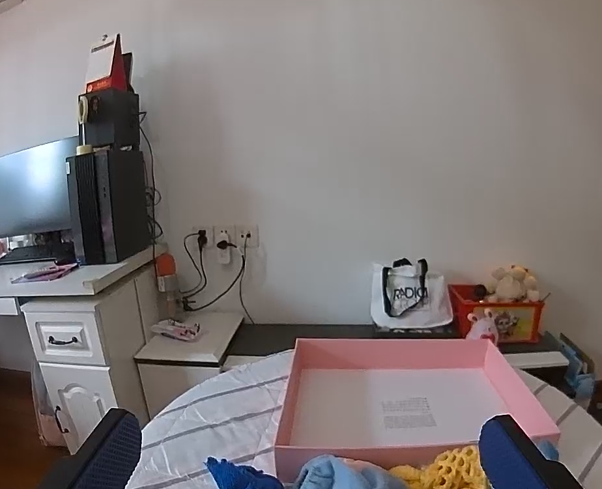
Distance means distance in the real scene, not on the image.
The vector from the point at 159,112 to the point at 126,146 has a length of 0.25 m.
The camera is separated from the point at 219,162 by 1.64 m.
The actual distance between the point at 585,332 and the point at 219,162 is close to 1.90 m.
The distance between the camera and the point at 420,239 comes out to 1.64 m.
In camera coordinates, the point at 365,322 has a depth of 1.71 m.
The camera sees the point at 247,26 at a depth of 1.54 m.
